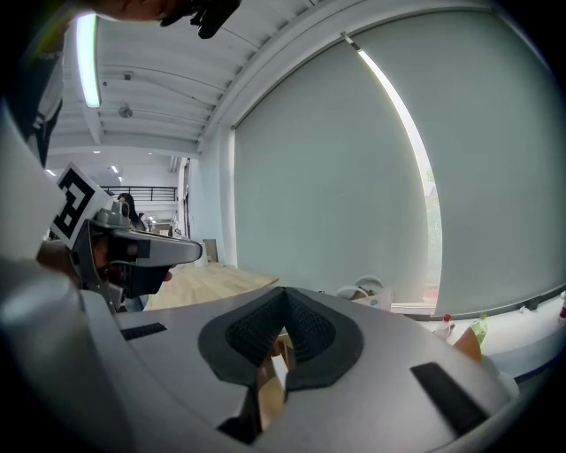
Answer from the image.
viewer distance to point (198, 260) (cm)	124.4
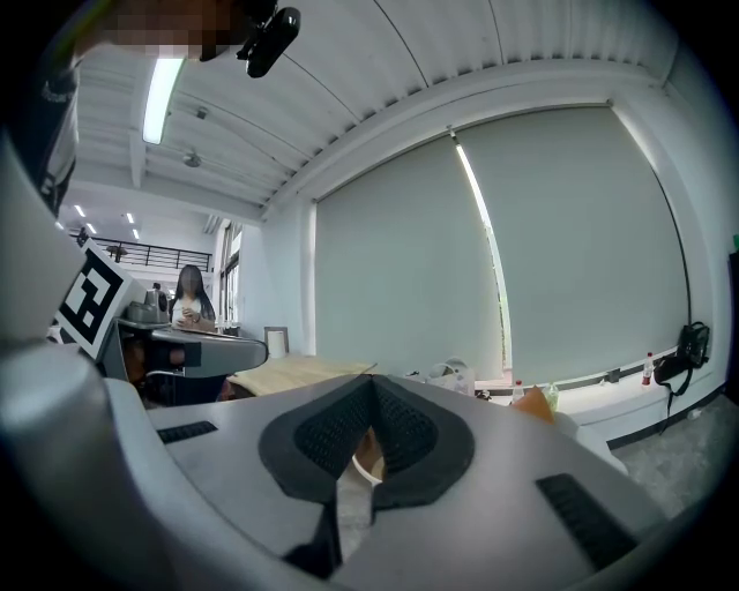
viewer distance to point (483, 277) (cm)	106.4
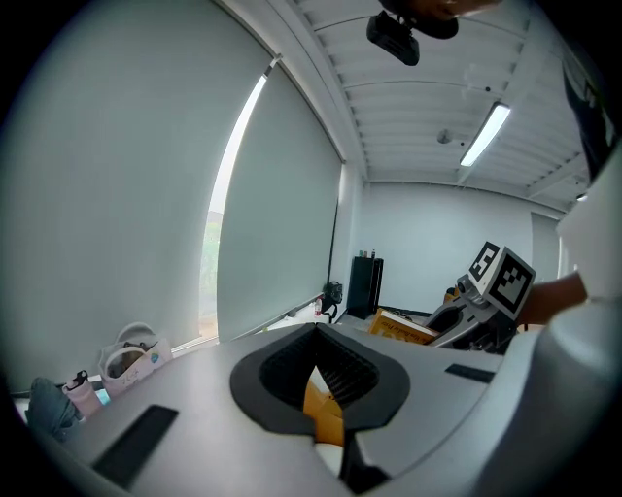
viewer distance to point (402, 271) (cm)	255.6
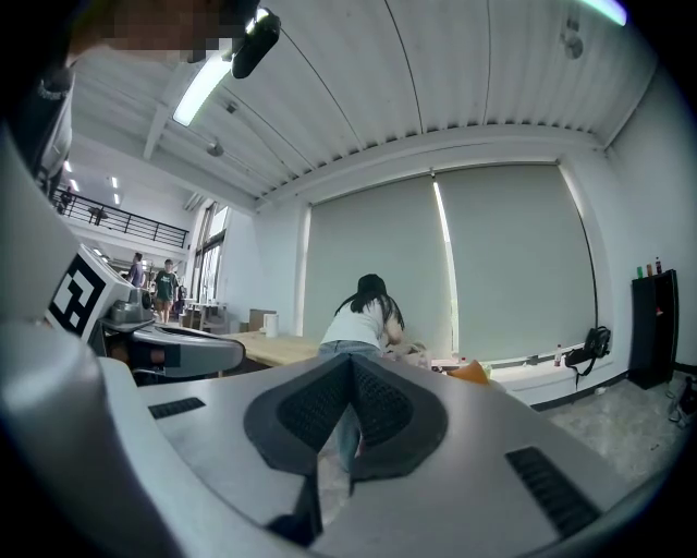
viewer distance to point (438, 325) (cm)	144.0
